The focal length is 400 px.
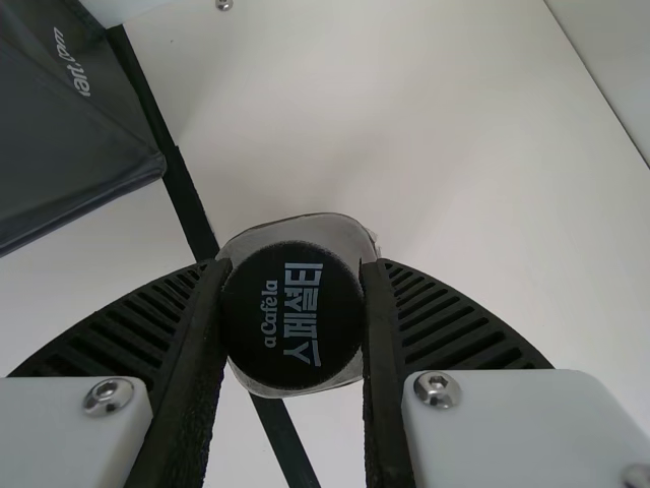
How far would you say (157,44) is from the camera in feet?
1.016

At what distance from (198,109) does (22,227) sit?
0.145 metres

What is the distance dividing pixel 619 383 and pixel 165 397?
11.76 inches

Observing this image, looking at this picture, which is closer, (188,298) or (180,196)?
(188,298)

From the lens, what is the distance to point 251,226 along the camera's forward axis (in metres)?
0.284

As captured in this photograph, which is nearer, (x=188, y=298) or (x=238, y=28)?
(x=188, y=298)

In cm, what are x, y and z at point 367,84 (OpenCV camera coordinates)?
(3.1, -11.9, 29.9)

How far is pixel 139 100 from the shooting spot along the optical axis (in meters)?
0.301

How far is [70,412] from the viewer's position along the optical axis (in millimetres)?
60

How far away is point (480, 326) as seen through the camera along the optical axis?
86 millimetres

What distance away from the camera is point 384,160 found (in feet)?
0.946

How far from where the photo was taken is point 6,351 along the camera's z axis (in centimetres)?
27.3

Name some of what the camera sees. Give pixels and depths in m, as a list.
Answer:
- cap (293, 315): 0.099 m

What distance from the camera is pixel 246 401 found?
263 millimetres

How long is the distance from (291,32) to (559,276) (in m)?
0.266

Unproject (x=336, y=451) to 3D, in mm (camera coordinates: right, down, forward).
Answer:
(7, 134, 256)

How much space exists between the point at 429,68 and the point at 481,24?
0.056 m

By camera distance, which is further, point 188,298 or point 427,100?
point 427,100
